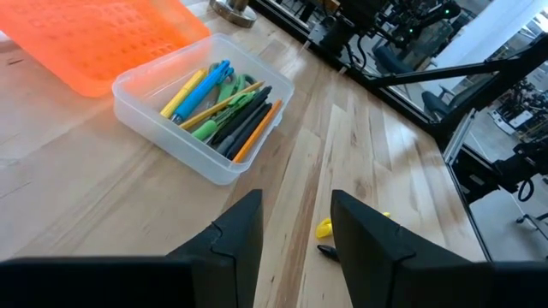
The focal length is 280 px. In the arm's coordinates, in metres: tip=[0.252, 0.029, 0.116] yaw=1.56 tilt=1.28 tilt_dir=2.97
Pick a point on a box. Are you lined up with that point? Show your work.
Box: pixel (201, 115)
Where the gripper would land if lowered vertically: below the image
Offset right in the image ≈ -0.047 m
Offset up in the image ≈ 0.175 m
Image right, in the arm's axes = (cos(yaw), sin(yaw)) = (cos(1.56), sin(1.56)) = (0.011, 1.000)
Image up, in the arm's axes = (-sin(yaw), cos(yaw)) = (-1.000, 0.011)
Move = offset right × image right + offset up × image up = -0.047 × (0.011, 1.000) + 0.175 × (-1.000, 0.011) = (-0.176, -0.045) m
Target = tip + move = (0.252, 0.029) + (-0.176, -0.045) = (0.076, -0.016) m
Length of the move = √((-0.176)² + (-0.045)²) = 0.182 m
Lined up (within 0.02 m)? 0.182 ≥ 0.02, so no
